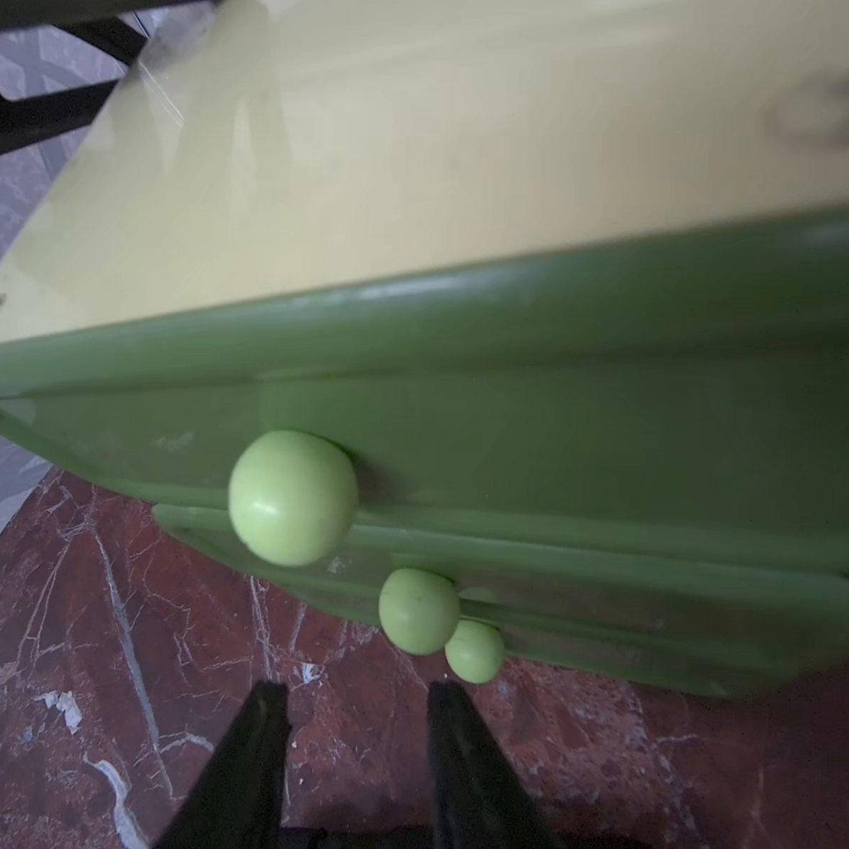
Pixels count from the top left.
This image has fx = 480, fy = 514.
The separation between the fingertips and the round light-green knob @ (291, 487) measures 4.6 centimetres.
